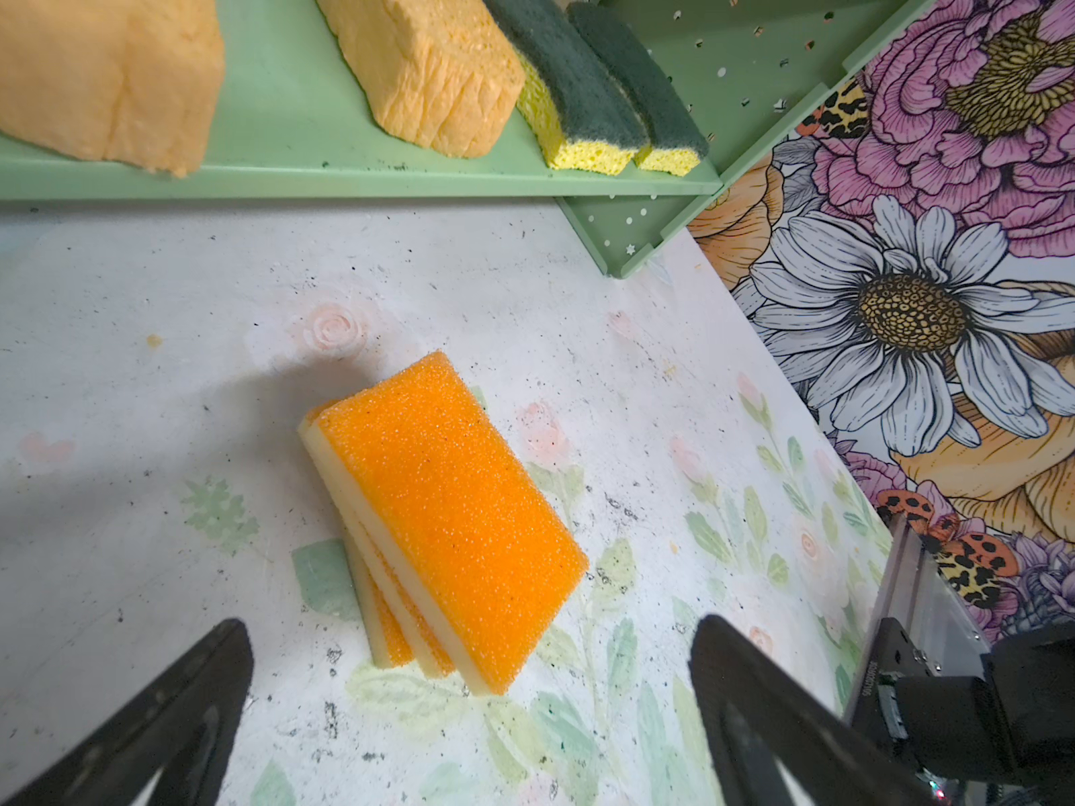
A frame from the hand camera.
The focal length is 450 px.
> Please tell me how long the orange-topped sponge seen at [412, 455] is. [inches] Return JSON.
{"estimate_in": 4.5}
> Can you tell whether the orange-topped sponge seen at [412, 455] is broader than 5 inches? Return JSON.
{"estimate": false}
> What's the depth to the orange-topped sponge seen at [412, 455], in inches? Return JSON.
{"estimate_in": 7.2}
